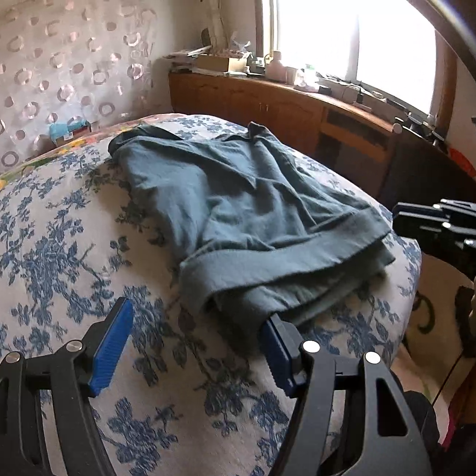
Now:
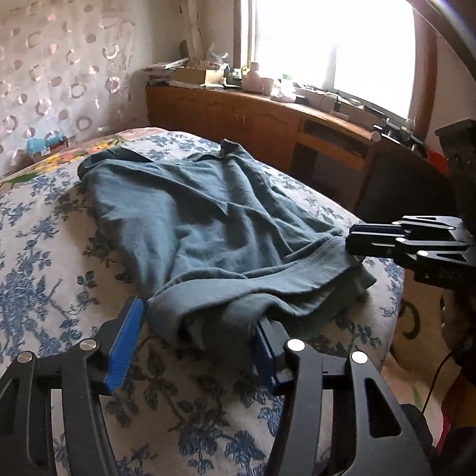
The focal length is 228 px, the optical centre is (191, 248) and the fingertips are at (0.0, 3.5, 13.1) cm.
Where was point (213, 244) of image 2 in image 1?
[242, 211]
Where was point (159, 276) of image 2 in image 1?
[192, 238]
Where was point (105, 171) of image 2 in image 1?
[136, 146]
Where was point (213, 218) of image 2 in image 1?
[242, 190]
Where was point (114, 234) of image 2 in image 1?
[147, 202]
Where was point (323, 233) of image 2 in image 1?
[347, 206]
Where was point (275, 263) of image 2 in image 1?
[300, 232]
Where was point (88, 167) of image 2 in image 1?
[120, 143]
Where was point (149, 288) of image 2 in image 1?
[183, 249]
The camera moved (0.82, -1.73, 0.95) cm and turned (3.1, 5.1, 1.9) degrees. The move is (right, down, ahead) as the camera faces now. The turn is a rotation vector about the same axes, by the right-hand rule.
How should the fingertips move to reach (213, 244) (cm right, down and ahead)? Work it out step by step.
In image 1: (242, 211)
Lens distortion: small
Without the rotation = (242, 211) rotated by (-3.1, -5.1, -1.9) degrees = (220, 223)
Shift in y = 223 - 244 = -21 px
Pixels from centre = 223 - 248 = -25 px
Depth = (focal length × move down - pixels from centre × move ahead) / shift = (228 × (-1.73) - (-25) × 0.95) / (-21) = (-394.44 - (-23.75)) / (-21) = -370.69 / (-21) = 17.7 cm
Right of the camera = (x - centre x) × depth / focal length = (213 - 191) × 17.7 / 228 = 1.7 cm
Down from the camera = (y - centre y) × depth / focal length = (244 - 248) × 17.7 / 228 = -0.3 cm
Offset = (right, down, depth) - fingertips = (1.7, -0.3, 17.7) - (0.0, 3.5, 13.1) = (1.7, -3.8, 4.6) cm
Would closing now pinch that exact spot? no
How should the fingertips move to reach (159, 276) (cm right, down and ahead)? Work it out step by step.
In image 1: (192, 238)
Lens distortion: small
Without the rotation = (192, 238) rotated by (-3.1, -5.1, -1.9) degrees = (172, 251)
Shift in y = 251 - 276 = -25 px
Pixels from centre = 251 - 248 = 3 px
Depth = (focal length × move down - pixels from centre × move ahead) / shift = (228 × (-1.73) - 3 × 0.95) / (-25) = (-394.44 - 2.85) / (-25) = -397.29 / (-25) = 15.9 cm
Right of the camera = (x - centre x) × depth / focal length = (159 - 191) × 15.9 / 228 = -2.2 cm
Down from the camera = (y - centre y) × depth / focal length = (276 - 248) × 15.9 / 228 = 2.0 cm
Offset = (right, down, depth) - fingertips = (-2.2, 2.0, 15.9) - (0.0, 3.5, 13.1) = (-2.2, -1.5, 2.8) cm
Would closing now pinch that exact spot? no
